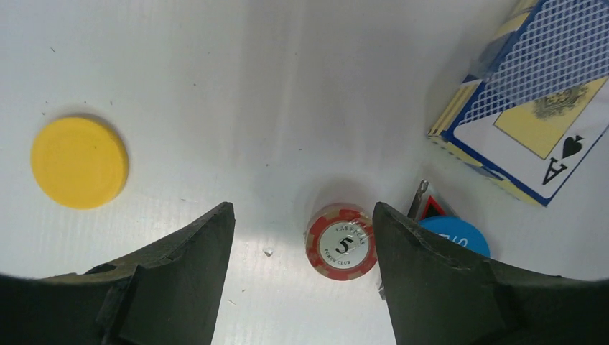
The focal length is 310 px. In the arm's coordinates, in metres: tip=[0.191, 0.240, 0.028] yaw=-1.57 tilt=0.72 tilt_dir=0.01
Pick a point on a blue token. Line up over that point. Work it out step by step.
Blue token: pixel (449, 226)
Where the gripper would land: (304, 196)
Offset right in the image ≈ 0.075 m
Offset up in the image ≈ -0.012 m
Image right, in the arm's axes = (cos(yaw), sin(yaw)) = (cos(-1.57), sin(-1.57)) = (0.001, -1.000)
Image up, in the arm's axes = (-sin(yaw), cos(yaw)) = (1.000, 0.001)
Move = offset right · image right + offset up · image up = 0.075 · (0.001, -1.000) + (-0.012) · (1.000, 0.001) = (-0.012, -0.075) m
Target = tip + move = (0.191, 0.240) + (-0.012, -0.075) = (0.179, 0.165) m
Distance to move = √((-0.012)² + (-0.075)²) = 0.076 m
Lined up already (within 0.02 m)? 0.076 ≥ 0.02, so no
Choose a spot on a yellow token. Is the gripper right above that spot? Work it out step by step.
Yellow token: pixel (79, 158)
Where the gripper would land: (304, 196)
Offset right in the image ≈ -0.121 m
Offset up in the image ≈ 0.021 m
Image right, in the arm's axes = (cos(yaw), sin(yaw)) = (cos(-1.57), sin(-1.57)) = (0.001, -1.000)
Image up, in the arm's axes = (-sin(yaw), cos(yaw)) = (1.000, 0.001)
Move = offset right · image right + offset up · image up = -0.121 · (0.001, -1.000) + 0.021 · (1.000, 0.001) = (0.021, 0.121) m
Target = tip + move = (0.191, 0.240) + (0.021, 0.121) = (0.212, 0.361) m
Distance to move = √(0.021² + 0.121²) = 0.123 m
Lined up (within 0.02 m)? 0.123 ≥ 0.02, so no
